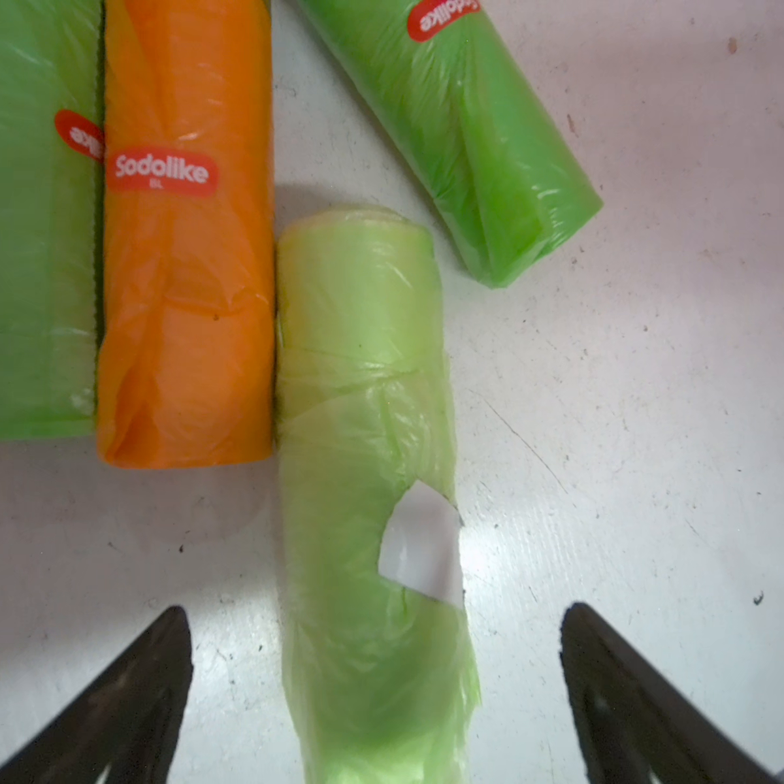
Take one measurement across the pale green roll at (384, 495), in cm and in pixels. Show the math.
Physical size ≈ 4.7 cm
Opposite edges: (280, 498), (455, 493)
Size in pixels = √((455 − 280)² + (498 − 493)²) = 175 px
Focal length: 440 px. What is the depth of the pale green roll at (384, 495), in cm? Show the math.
Depth = focal length × physical size ÷ size in pixels = 440 × 4.7 ÷ 175 = 11.8 cm
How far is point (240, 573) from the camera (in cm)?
14.4
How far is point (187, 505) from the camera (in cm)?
14.1
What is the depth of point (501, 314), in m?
0.17
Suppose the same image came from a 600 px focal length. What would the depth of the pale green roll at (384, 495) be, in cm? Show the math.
Depth = focal length × physical size ÷ size in pixels = 600 × 4.7 ÷ 175 = 16.1 cm
